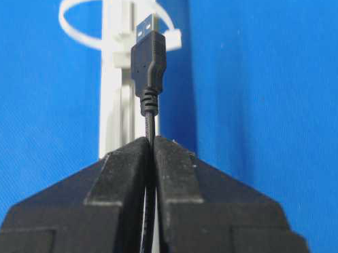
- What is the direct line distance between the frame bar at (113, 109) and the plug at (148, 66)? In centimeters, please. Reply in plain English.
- The frame bar at (113, 109) and the plug at (148, 66) are 6.3cm apart.
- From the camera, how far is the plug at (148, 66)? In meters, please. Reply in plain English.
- The range from the camera to the plug at (148, 66) is 0.159m.
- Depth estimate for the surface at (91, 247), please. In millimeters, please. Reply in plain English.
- From the viewpoint of this photo, the surface at (91, 247) is 82mm away.
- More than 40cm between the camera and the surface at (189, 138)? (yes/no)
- No.
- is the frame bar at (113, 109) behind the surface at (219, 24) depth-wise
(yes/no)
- No.
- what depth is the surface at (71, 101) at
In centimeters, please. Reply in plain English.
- From the lens, the surface at (71, 101) is about 24.6cm away.
